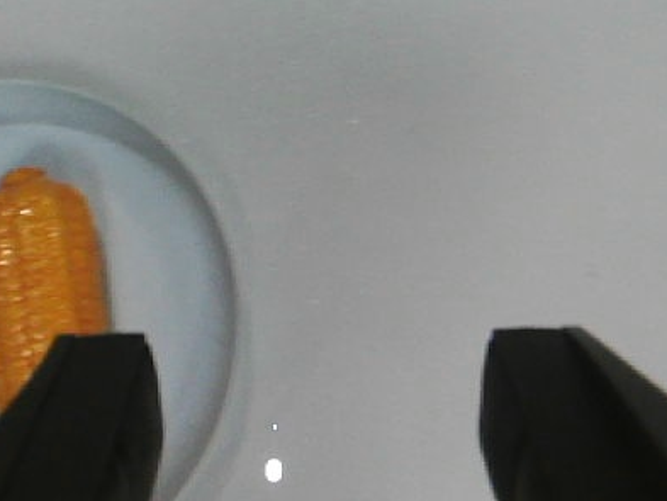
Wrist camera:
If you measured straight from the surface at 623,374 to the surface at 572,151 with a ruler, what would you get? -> 23.6 centimetres
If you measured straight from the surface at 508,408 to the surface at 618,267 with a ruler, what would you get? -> 23.3 centimetres
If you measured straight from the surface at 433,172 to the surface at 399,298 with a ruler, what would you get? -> 5.0 centimetres
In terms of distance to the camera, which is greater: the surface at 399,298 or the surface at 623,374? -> the surface at 399,298
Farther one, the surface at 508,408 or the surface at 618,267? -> the surface at 618,267
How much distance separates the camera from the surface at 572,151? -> 32.1 centimetres
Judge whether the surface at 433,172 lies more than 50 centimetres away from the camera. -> no
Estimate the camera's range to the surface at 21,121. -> 32.3 centimetres
